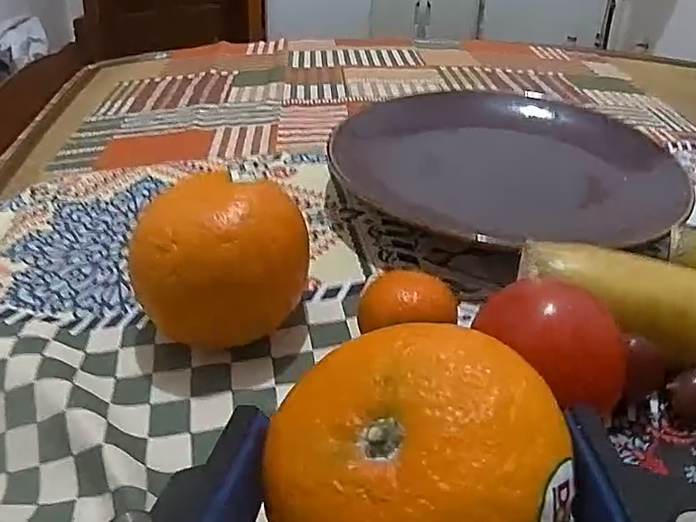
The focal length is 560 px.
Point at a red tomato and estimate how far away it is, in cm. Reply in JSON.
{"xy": [562, 328], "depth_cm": 14.4}
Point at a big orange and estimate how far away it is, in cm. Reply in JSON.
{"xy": [417, 455], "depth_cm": 8.8}
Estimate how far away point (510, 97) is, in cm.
36.8
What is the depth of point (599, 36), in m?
2.17
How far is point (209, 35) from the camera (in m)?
2.42
